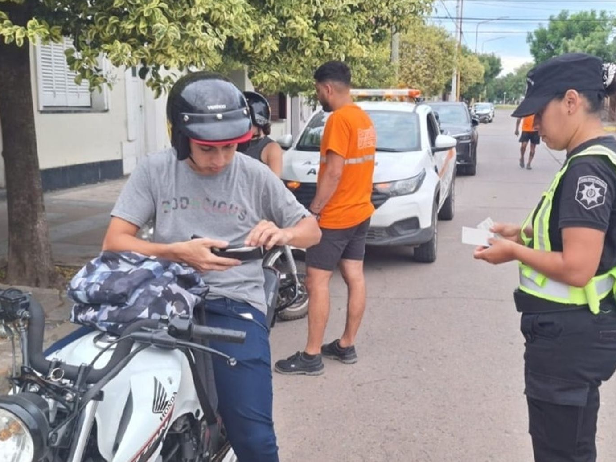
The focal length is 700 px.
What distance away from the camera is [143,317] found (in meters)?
2.11

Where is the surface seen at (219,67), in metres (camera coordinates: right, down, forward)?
(-0.93, -1.73, 7.38)

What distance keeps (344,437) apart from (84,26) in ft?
10.6

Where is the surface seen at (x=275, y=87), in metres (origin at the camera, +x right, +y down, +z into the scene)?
(-0.35, -1.54, 7.48)

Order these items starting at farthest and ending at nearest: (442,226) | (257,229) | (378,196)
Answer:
1. (442,226)
2. (378,196)
3. (257,229)

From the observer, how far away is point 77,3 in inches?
186

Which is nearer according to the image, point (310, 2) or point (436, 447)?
point (436, 447)

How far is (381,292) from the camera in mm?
6809

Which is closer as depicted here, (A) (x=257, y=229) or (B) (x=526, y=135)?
(A) (x=257, y=229)

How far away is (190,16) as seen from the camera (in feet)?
14.8

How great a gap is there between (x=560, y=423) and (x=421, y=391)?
2165 mm

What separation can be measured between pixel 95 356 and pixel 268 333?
35.6 inches

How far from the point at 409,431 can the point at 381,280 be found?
3.32 meters

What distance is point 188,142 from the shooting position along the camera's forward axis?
2418mm

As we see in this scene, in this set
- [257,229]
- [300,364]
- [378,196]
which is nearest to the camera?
[257,229]

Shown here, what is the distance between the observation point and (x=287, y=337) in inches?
218

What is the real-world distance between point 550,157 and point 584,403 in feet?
69.0

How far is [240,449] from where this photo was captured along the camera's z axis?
2.54 metres

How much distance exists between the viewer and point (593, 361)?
2.38m

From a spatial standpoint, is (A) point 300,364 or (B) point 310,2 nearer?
(A) point 300,364

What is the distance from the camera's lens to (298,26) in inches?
226

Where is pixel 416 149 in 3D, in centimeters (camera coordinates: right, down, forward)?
(123, -94, 799)

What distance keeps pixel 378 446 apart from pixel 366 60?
30.1 feet
